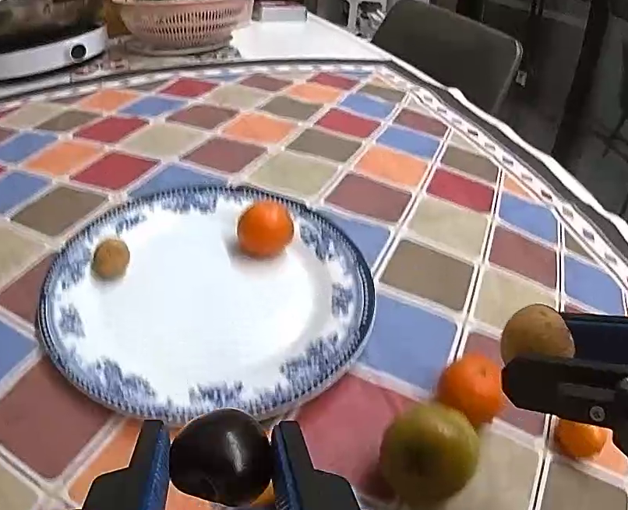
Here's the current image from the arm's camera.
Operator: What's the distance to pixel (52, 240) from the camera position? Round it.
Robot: 34cm
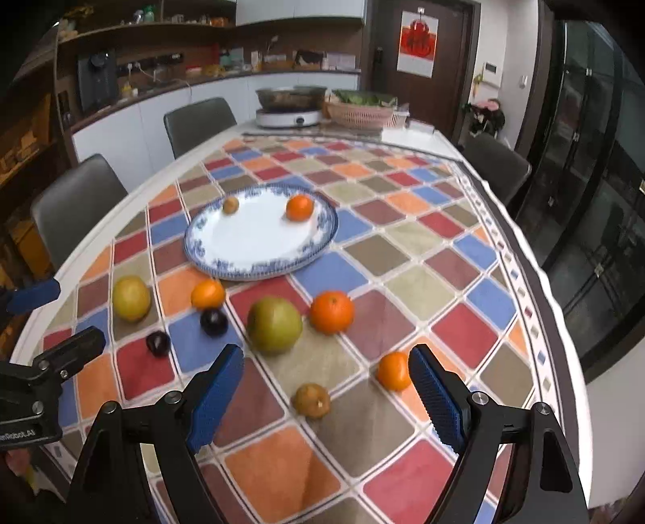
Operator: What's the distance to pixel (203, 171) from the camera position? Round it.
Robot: 50cm
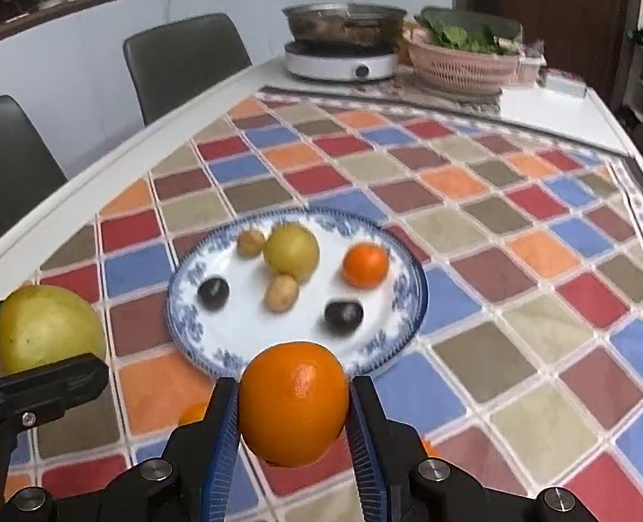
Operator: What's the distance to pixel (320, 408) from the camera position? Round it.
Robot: 10cm
